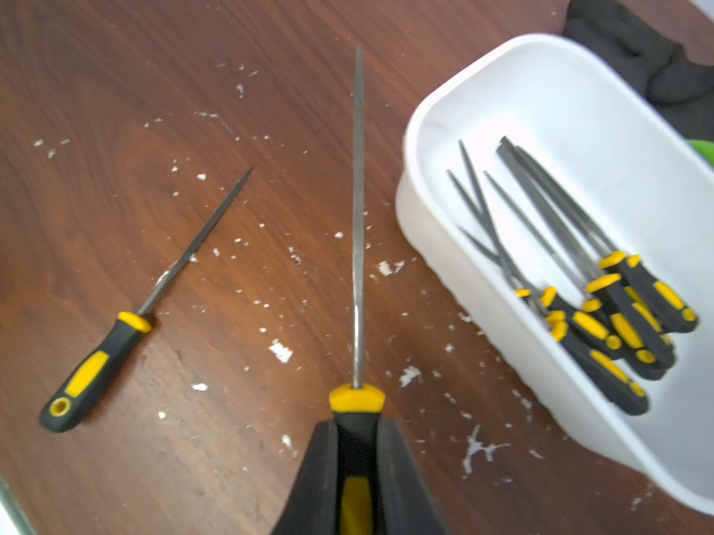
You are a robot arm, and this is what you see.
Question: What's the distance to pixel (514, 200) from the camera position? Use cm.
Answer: roughly 25.5cm

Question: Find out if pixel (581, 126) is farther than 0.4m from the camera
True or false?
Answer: false

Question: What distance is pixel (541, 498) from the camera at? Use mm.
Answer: roughly 194mm

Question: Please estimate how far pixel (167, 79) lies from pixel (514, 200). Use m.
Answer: roughly 0.298m

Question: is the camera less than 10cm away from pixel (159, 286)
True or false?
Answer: false

